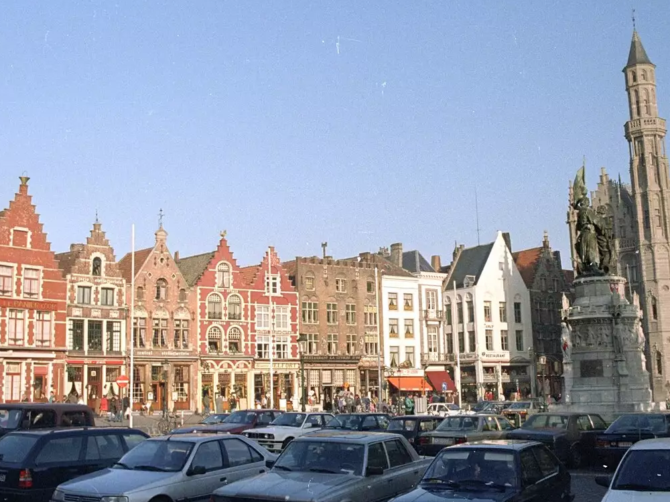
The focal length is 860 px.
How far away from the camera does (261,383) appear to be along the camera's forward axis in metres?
67.3

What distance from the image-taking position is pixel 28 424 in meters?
18.9

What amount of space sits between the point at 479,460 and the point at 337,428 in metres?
15.6

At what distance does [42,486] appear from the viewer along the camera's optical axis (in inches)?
590

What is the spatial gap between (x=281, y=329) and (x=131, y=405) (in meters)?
21.2

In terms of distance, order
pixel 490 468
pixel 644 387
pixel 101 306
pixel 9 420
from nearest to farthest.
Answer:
1. pixel 490 468
2. pixel 9 420
3. pixel 644 387
4. pixel 101 306

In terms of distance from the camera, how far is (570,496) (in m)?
13.9

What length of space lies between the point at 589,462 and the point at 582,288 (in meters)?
11.7

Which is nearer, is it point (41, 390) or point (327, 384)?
point (41, 390)

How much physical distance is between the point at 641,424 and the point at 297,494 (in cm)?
1290

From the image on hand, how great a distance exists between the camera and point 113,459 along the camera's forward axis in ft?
53.9

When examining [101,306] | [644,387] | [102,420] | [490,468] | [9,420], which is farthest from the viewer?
[101,306]

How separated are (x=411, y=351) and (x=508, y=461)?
213ft

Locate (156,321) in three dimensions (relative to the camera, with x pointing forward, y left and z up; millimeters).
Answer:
(61352, 12723, -5034)

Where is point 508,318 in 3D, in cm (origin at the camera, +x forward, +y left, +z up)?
(8068, -1601, -626)

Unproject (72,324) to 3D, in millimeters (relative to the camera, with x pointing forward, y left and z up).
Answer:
(56982, 17458, -4873)

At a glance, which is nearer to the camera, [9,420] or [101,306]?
[9,420]

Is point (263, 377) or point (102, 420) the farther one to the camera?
point (263, 377)

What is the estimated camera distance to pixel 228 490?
12996mm

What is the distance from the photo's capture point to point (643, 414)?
73.9 ft

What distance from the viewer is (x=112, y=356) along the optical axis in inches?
2294

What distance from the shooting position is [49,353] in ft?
180

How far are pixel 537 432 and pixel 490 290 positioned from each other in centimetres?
5680
